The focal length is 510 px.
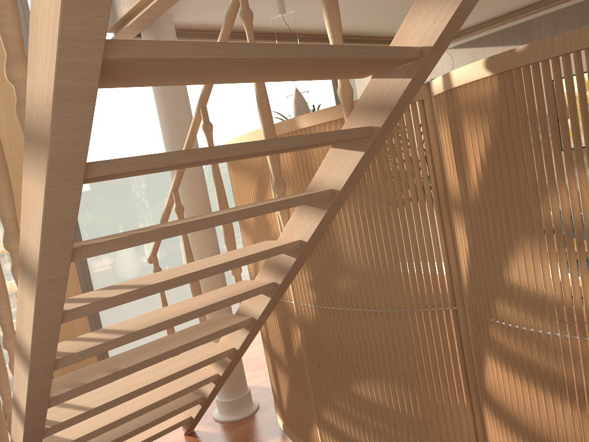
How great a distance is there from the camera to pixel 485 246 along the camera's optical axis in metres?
1.57

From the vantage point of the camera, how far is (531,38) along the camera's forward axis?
457 centimetres

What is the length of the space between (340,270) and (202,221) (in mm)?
784

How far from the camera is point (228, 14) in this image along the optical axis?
6.39ft

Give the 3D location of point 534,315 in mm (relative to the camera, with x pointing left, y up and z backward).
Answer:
(-681, -267, -1449)

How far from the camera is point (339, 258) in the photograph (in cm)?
200

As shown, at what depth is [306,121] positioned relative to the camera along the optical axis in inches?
77.0

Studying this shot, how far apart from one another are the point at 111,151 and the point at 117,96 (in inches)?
19.8

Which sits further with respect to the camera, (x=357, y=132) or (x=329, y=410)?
(x=329, y=410)

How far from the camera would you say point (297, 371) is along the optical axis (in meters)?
2.37

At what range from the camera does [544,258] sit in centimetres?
139

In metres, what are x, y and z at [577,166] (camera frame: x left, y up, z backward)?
(-0.70, 0.14, -1.27)

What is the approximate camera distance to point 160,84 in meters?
1.08

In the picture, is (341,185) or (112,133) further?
(112,133)

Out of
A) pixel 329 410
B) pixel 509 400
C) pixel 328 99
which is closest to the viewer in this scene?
pixel 509 400

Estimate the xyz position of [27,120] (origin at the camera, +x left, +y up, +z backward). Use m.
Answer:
(0.49, 0.18, -0.93)

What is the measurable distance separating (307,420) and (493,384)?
101cm

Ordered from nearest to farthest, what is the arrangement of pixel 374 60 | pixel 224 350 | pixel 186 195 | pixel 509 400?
pixel 374 60, pixel 509 400, pixel 224 350, pixel 186 195

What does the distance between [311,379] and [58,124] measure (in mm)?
1748

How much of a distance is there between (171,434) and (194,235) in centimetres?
123

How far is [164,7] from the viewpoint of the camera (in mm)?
2667

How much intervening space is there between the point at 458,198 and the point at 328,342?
2.82 ft
